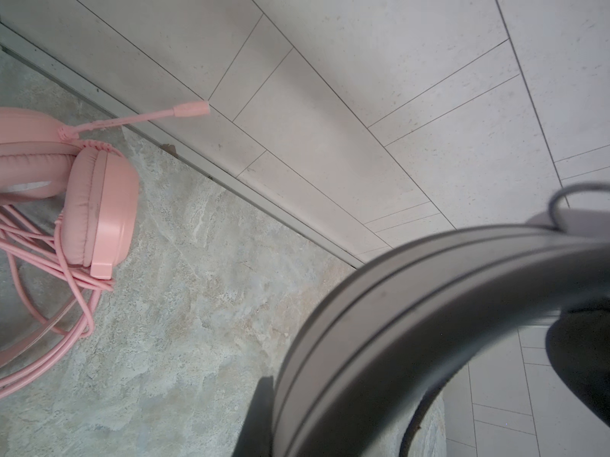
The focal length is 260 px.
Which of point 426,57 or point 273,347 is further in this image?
point 273,347

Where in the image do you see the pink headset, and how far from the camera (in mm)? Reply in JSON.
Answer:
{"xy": [95, 206], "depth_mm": 180}

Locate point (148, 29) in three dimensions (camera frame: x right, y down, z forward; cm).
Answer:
(-16.0, -18.9, 25.3)

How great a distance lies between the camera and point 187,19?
24.4 centimetres

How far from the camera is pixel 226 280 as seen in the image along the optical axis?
0.351 metres

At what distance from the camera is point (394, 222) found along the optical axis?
1.618ft

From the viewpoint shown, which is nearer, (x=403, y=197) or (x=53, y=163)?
(x=53, y=163)

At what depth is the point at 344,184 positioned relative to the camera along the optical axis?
16.66 inches

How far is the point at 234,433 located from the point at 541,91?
480mm

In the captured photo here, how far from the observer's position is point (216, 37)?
0.255m

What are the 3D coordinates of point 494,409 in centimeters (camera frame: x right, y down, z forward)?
(49.5, 45.0, 71.6)

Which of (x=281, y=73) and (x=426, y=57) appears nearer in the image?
(x=426, y=57)

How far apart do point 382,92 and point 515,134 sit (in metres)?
0.155

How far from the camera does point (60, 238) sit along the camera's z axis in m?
0.178

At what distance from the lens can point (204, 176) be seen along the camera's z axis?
365 millimetres

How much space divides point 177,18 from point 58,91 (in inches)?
6.18

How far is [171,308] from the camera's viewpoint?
290 millimetres

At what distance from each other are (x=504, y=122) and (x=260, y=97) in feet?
0.872
